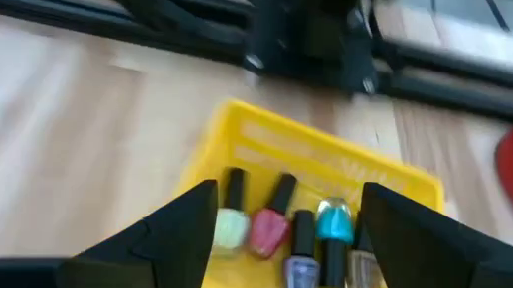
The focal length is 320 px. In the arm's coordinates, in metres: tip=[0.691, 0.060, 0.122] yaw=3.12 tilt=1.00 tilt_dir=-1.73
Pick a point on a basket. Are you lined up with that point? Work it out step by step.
Basket: pixel (239, 143)
Going straight down, the gripper lands at: (237, 276)
Gap right in the picture: about -0.007 m
Gap up in the picture: about 0.084 m
Picture right, in the arm's axes = (cos(yaw), sin(yaw)) = (cos(3.12), sin(3.12)) = (-1.000, 0.022)
Picture up, in the arm's axes = (-sin(yaw), cos(yaw)) = (-0.022, -1.000)
Move = gap right * picture right + gap up * picture up = -0.007 * (-1.000, 0.022) + 0.084 * (-0.022, -1.000) = (0.005, -0.084) m
New position = tip + move = (0.691, 0.060) + (0.005, -0.084) = (0.696, -0.024) m
Distance to move = sqrt(0.005^2 + (-0.084)^2) = 0.084 m
Lined up (within 0.02 m)? 0.084 >= 0.02, so no
